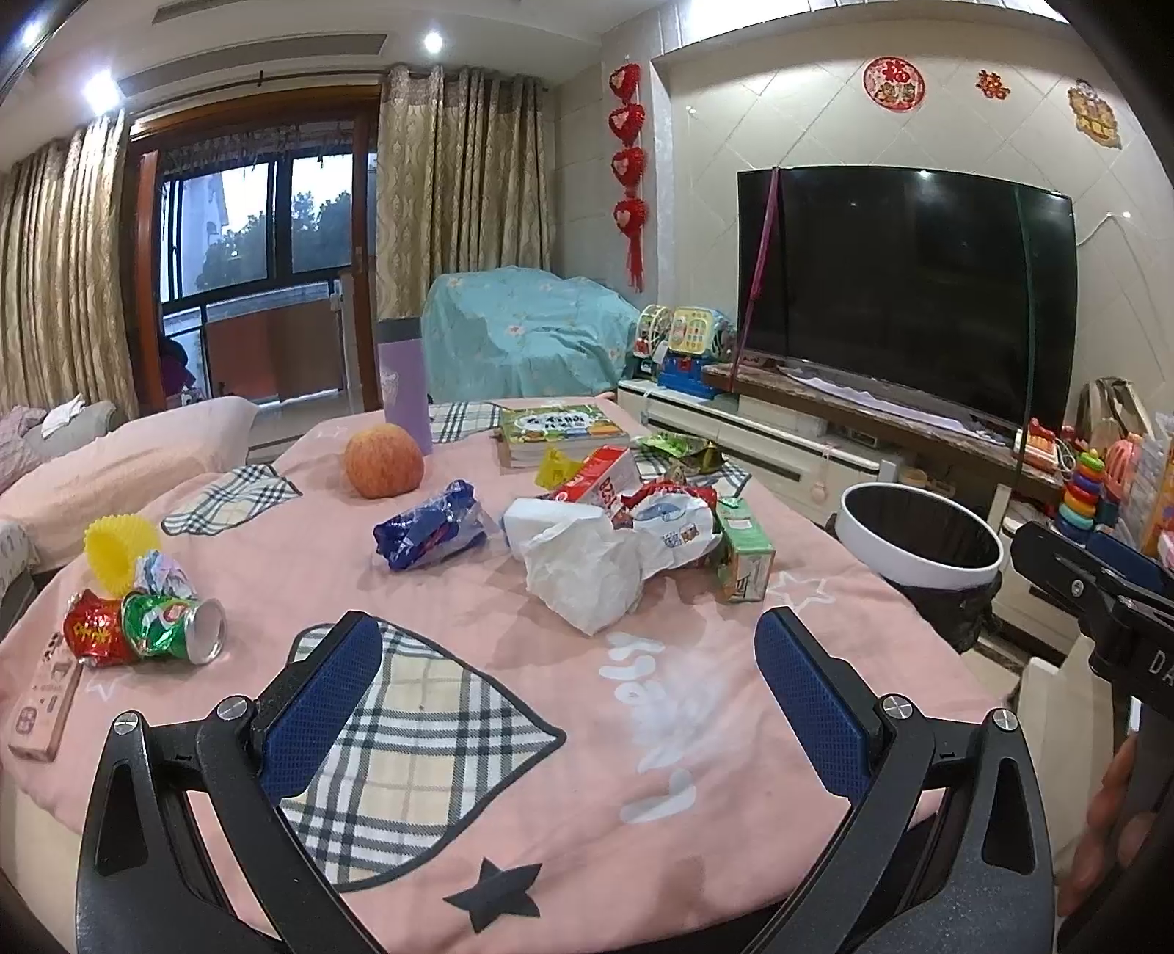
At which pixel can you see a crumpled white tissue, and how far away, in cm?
584,569, 29.2 cm
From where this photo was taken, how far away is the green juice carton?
30.3 cm
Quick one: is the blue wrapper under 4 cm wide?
No
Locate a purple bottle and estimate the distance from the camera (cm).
404,386, 56.2 cm
